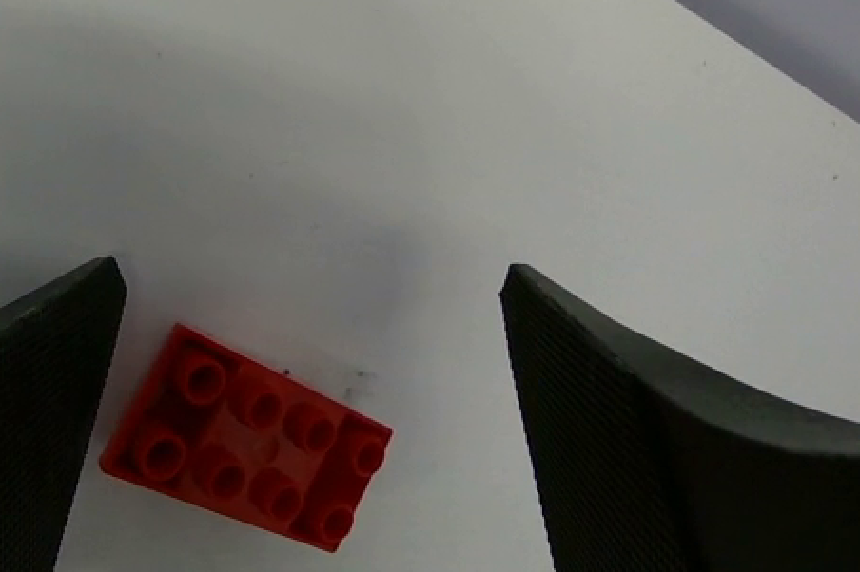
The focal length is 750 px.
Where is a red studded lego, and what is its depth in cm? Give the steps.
Location: (248, 438)
Opposite edges: (216, 512), (284, 372)
Apparent size = sqrt((284 - 216)^2 + (512 - 372)^2) = 156 px
Actual size ≈ 3.2 cm
Depth = focal length * actual size / apparent size = 750 * 3.2 / 156 = 15.4 cm
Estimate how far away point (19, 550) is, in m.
0.104
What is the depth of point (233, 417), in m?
0.154
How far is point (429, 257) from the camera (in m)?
0.201
